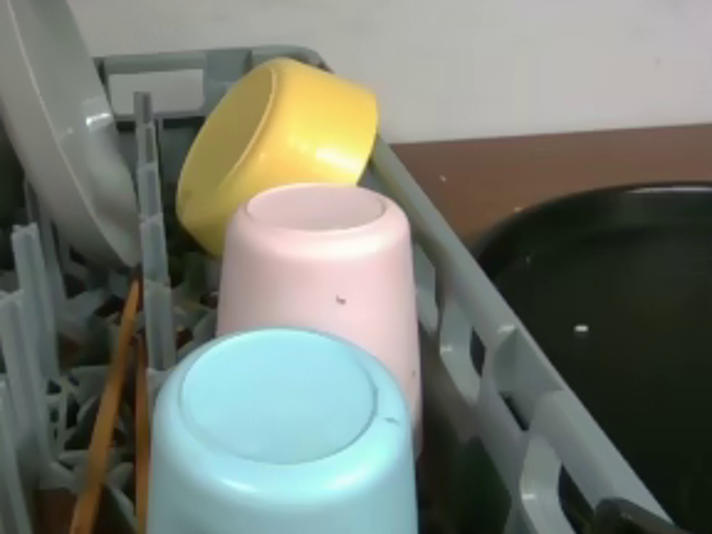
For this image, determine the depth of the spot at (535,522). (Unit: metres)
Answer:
Approx. 0.238 meters
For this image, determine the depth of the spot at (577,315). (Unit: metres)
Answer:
Approx. 0.444 meters
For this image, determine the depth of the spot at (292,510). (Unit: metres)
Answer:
Approx. 0.157 meters
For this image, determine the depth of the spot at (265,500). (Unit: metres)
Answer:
Approx. 0.156 meters
